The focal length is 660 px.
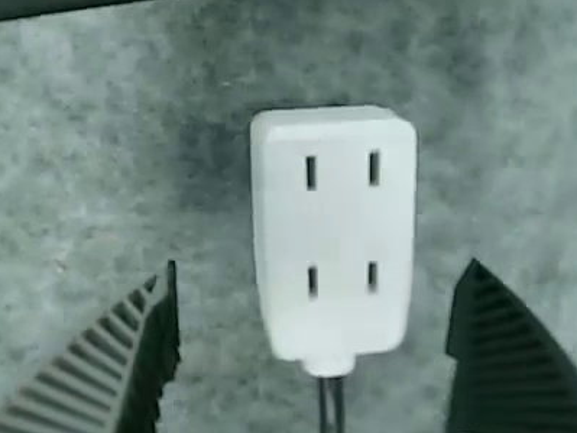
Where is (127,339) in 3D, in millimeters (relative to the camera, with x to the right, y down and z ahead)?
(-24, 18, 98)

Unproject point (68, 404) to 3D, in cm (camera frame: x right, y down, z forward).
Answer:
(-2.9, 2.5, 8.7)

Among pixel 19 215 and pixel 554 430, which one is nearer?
pixel 554 430

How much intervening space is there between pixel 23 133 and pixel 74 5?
3.2 cm

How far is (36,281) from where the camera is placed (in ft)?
0.476

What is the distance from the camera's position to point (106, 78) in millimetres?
130

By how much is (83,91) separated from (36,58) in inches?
0.43

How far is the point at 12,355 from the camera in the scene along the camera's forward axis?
0.151 metres

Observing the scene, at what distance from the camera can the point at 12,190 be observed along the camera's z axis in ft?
0.446

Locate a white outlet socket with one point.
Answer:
(331, 233)

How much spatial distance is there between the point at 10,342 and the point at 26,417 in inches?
2.82

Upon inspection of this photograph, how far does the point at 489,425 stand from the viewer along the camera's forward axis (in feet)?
0.292

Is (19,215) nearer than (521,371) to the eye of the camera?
No

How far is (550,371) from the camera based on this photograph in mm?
98

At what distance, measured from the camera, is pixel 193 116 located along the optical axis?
137mm

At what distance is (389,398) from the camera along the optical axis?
17.5cm
